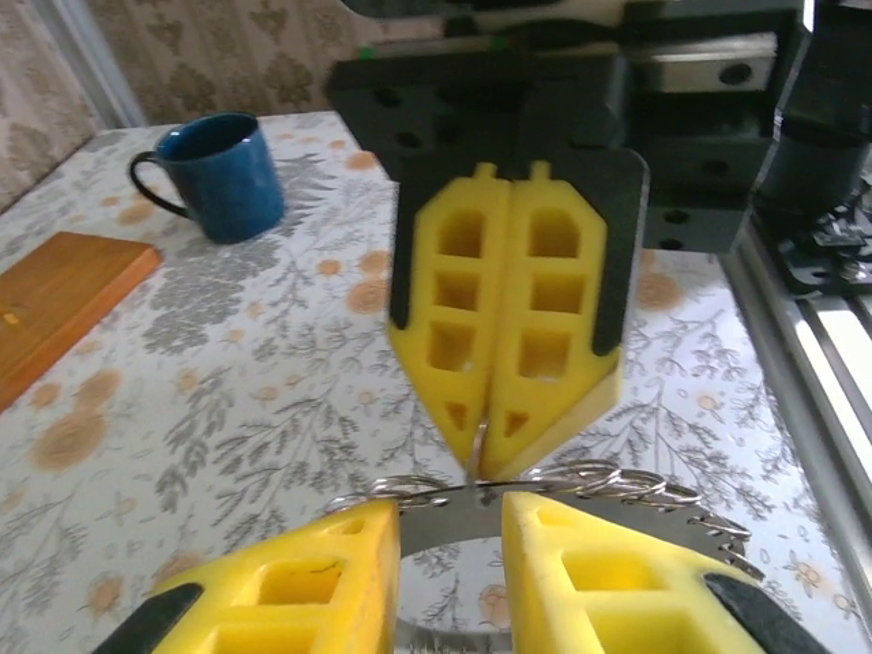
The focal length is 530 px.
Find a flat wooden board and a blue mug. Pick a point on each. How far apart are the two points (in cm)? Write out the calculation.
Flat wooden board: pixel (61, 293), depth ≈ 42.6 cm
Blue mug: pixel (225, 184), depth ≈ 43.2 cm
Offset in the image plane ≈ 15.9 cm
Depth offset = 43.2 - 42.6 = 0.6 cm
Distance = √(offset in the image plane² + depth offset²) = √(15.9² + 0.6²) = 15.9 cm
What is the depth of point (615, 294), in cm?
10.1
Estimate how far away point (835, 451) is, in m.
0.27
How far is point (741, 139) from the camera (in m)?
0.12
